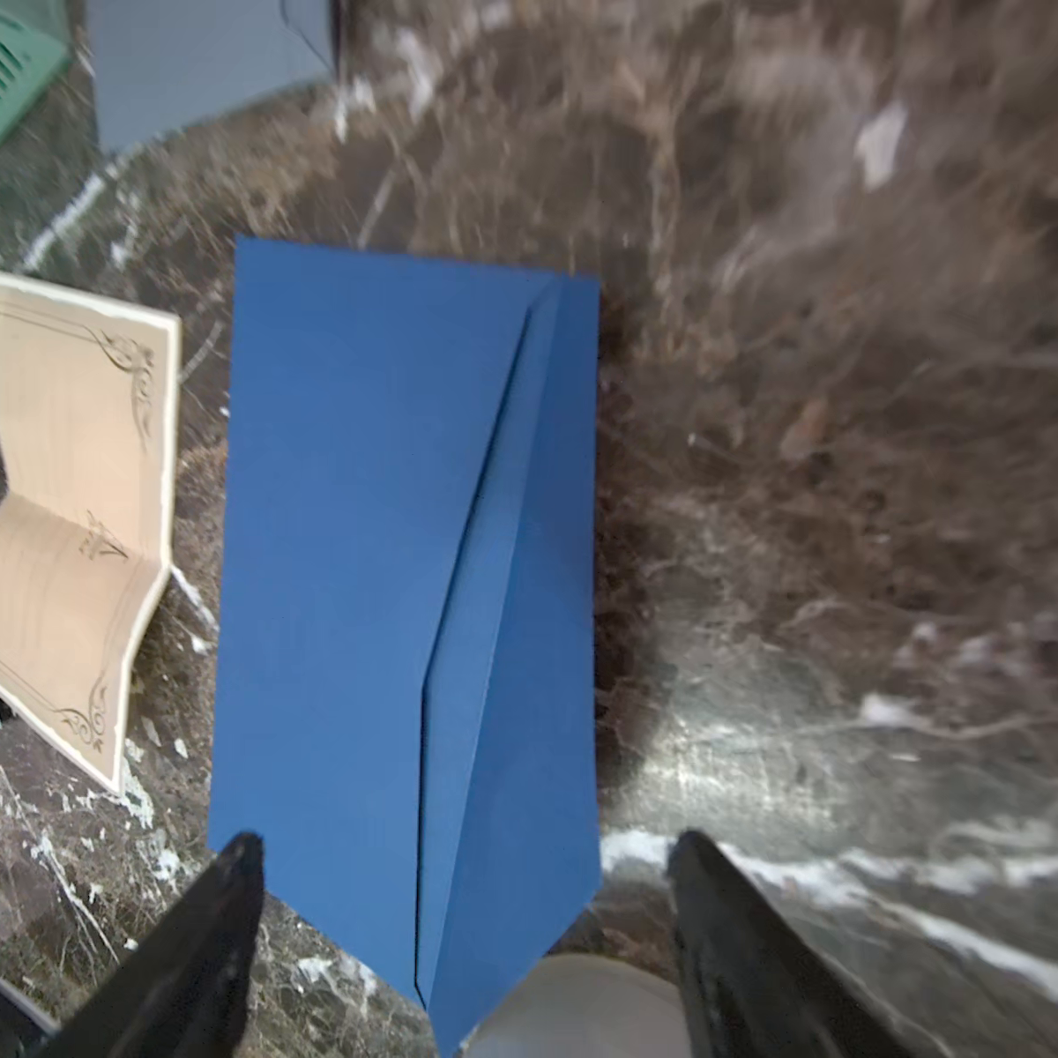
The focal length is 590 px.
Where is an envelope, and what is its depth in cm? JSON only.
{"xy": [402, 740], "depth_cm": 17.2}
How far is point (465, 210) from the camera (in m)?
0.150
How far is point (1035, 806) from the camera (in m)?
0.111
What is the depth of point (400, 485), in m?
0.164
